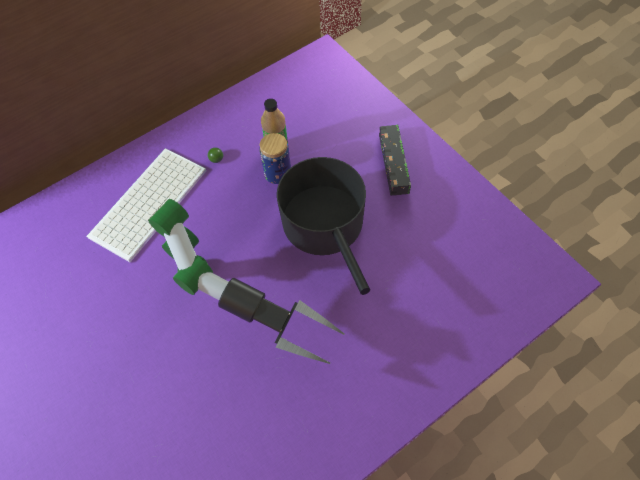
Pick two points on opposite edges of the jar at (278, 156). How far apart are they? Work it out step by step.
Physical span: about 6.8 cm
Opposite edges: (261, 160), (289, 155)
Span in the image = sqrt((289 - 261)^2 + (160 - 155)^2) = 28 px
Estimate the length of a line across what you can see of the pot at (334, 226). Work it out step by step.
Physical span: about 17.7 cm
Opposite edges: (283, 228), (362, 225)
Span in the image = sqrt((362 - 283)^2 + (228 - 225)^2) = 79 px
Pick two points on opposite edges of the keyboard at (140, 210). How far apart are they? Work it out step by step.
Physical span: about 29.9 cm
Opposite edges: (108, 249), (184, 158)
Span in the image = sqrt((184 - 108)^2 + (249 - 158)^2) = 119 px
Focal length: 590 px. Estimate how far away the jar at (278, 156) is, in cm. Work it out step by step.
Distance from the camera = focal length * physical span / span in the image = 590 * 6.8 / 28 = 143.3 cm
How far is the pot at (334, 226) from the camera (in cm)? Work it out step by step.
Distance from the camera = focal length * physical span / span in the image = 590 * 17.7 / 79 = 132.2 cm
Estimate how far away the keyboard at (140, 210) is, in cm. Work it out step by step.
Distance from the camera = focal length * physical span / span in the image = 590 * 29.9 / 119 = 148.2 cm
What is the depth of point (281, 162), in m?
1.388
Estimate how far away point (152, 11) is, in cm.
136.5
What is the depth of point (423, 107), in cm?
248.7
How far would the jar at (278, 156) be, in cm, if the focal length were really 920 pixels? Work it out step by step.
Distance from the camera = focal length * physical span / span in the image = 920 * 6.8 / 28 = 223.4 cm
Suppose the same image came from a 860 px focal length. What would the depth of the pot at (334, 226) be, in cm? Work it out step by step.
Distance from the camera = focal length * physical span / span in the image = 860 * 17.7 / 79 = 192.7 cm
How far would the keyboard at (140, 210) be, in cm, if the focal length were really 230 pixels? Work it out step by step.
Distance from the camera = focal length * physical span / span in the image = 230 * 29.9 / 119 = 57.8 cm
